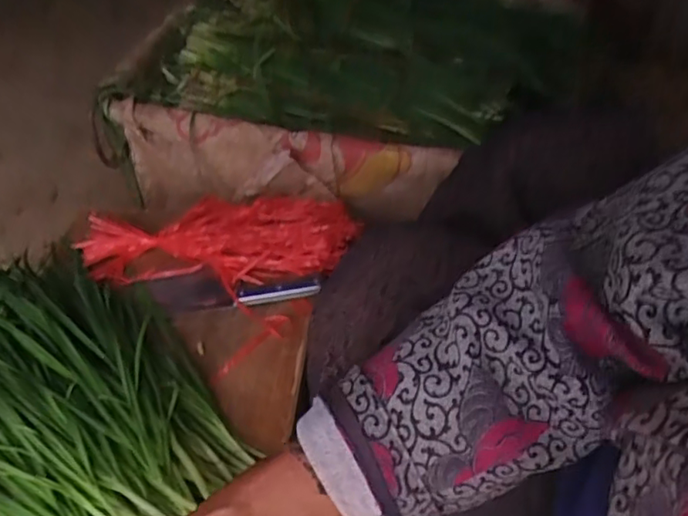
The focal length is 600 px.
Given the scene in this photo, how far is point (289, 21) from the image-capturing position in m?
0.831

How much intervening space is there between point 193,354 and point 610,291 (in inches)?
19.23

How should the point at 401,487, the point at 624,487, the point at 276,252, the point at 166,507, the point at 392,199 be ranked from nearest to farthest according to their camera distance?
the point at 624,487
the point at 401,487
the point at 166,507
the point at 276,252
the point at 392,199

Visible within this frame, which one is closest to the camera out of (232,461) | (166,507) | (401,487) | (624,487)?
(624,487)

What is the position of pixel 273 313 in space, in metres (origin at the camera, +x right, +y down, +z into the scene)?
(-0.083, 0.065, 0.712)

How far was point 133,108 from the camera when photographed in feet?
2.908

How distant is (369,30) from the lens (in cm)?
81.3

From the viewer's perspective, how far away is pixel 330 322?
0.498 m

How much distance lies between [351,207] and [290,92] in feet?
0.647

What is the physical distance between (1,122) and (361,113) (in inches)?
44.09

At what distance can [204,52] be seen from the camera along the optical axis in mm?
900

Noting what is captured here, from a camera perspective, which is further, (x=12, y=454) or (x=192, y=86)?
(x=192, y=86)

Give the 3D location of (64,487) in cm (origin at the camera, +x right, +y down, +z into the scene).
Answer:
(-24.4, 20.1, 53.5)

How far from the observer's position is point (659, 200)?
0.304 m

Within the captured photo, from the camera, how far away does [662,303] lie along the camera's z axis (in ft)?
0.931

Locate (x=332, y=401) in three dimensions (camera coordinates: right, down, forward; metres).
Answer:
(-0.007, 0.082, 0.344)

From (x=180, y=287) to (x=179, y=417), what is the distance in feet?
0.691

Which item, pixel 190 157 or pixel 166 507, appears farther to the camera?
pixel 190 157

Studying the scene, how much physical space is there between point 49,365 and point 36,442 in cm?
8.1

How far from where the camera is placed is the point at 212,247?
0.770m

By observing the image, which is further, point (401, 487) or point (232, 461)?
point (232, 461)

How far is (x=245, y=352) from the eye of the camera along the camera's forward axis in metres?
0.679

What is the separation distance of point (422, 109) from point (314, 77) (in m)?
0.161
